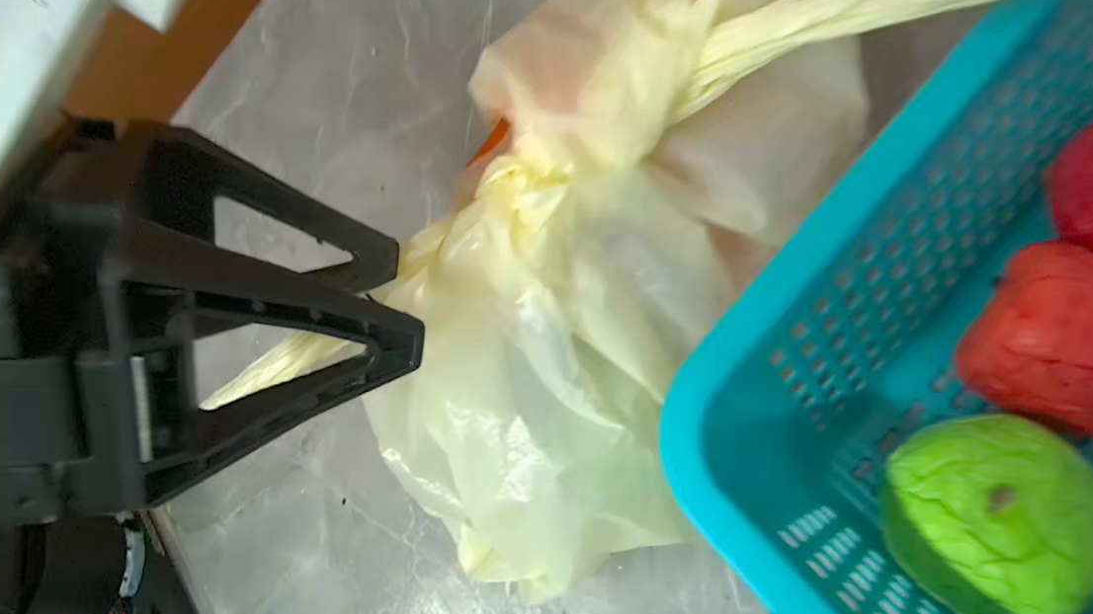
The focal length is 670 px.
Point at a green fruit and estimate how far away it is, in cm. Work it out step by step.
Pixel: (996, 503)
Edges: (936, 596), (1062, 440)
Span in pixels = √((1062 - 936)² + (596 - 440)²) = 201 px
Real span ≈ 6.1 cm
Depth = focal length × real span / span in pixels = 670 × 6.1 / 201 = 20.3 cm
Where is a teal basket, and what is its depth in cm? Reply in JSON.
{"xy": [818, 372], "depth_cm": 24.5}
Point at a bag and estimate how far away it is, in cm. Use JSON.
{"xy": [674, 96], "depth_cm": 22.6}
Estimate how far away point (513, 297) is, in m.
0.23
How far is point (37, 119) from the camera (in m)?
0.16
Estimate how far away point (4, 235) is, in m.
0.16
